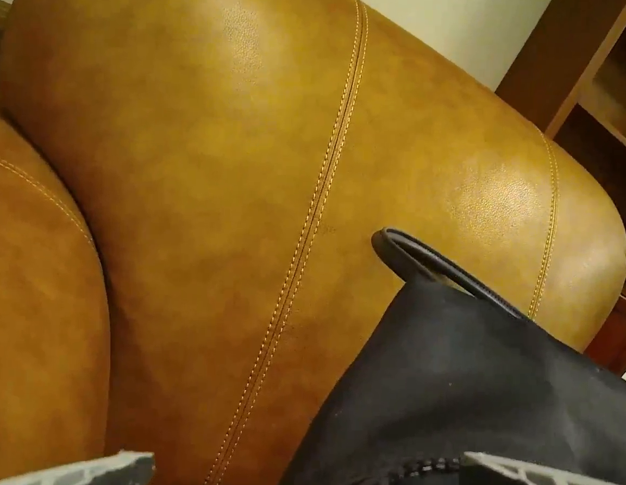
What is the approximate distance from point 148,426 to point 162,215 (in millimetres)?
173

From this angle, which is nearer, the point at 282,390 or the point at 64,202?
the point at 64,202

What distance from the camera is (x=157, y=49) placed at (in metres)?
0.430

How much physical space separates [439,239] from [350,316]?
121 millimetres

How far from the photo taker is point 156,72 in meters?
0.429

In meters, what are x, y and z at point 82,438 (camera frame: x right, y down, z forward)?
(-0.122, 0.101, 0.261)

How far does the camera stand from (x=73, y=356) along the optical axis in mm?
289

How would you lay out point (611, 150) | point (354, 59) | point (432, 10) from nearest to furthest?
point (354, 59)
point (432, 10)
point (611, 150)

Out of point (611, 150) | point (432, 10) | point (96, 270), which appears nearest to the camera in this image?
point (96, 270)

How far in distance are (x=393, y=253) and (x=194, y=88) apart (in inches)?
8.40

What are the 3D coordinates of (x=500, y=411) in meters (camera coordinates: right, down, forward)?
(0.053, 0.046, 0.141)

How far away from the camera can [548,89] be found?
1.509 m

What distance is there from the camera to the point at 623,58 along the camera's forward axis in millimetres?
1773

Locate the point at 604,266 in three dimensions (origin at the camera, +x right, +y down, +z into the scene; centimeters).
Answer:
(37.9, 2.6, 66.6)

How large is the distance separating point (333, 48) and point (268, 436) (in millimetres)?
350

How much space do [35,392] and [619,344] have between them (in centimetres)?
199.8

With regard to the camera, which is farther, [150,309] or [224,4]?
[224,4]

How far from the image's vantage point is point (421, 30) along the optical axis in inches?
61.95

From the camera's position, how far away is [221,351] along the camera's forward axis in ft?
1.395

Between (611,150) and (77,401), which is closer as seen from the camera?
(77,401)

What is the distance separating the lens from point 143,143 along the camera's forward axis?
1.395 feet

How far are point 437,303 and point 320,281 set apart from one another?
0.913 ft

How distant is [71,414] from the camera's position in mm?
257
